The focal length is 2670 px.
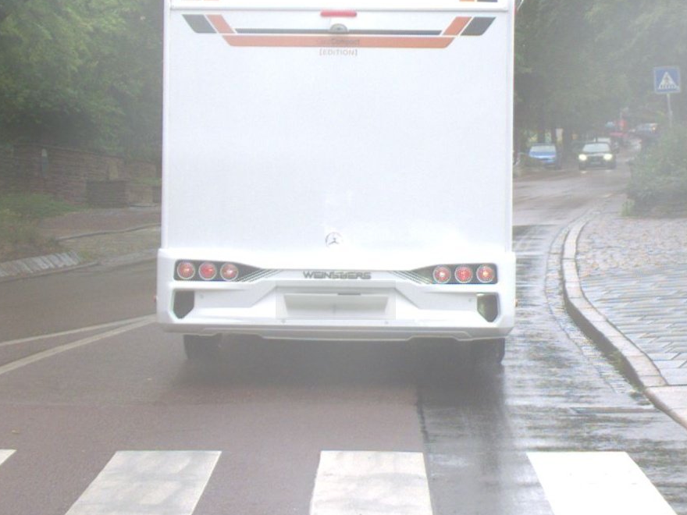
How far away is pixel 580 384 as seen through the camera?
55.7 feet

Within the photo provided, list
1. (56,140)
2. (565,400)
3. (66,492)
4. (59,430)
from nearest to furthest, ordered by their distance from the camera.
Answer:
(66,492) → (59,430) → (565,400) → (56,140)

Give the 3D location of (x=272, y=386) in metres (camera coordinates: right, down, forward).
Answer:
(-0.44, 0.80, 16.61)

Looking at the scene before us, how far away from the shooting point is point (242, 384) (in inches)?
670

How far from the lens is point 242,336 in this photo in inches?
643

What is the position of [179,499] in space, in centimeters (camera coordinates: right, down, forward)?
(-70, 104, 1159)

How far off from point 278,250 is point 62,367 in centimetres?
234

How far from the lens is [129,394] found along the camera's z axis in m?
16.4

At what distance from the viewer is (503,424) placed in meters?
16.3

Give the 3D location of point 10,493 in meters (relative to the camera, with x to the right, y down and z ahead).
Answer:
(-1.45, 1.02, 11.71)

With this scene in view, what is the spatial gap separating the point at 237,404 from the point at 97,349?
3.38 m

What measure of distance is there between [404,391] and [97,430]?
2.73 m

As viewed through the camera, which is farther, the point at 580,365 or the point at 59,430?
the point at 580,365

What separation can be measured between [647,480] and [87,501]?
2617 mm

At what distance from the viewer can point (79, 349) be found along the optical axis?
19.4m

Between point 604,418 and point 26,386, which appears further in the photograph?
point 26,386

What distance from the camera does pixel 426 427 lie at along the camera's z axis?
14.6 m

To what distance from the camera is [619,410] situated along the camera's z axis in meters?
15.8

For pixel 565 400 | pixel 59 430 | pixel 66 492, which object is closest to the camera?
pixel 66 492

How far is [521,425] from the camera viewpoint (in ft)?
53.6

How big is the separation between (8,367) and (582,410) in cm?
414

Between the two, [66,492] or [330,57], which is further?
[330,57]

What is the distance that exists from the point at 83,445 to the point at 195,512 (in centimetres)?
221
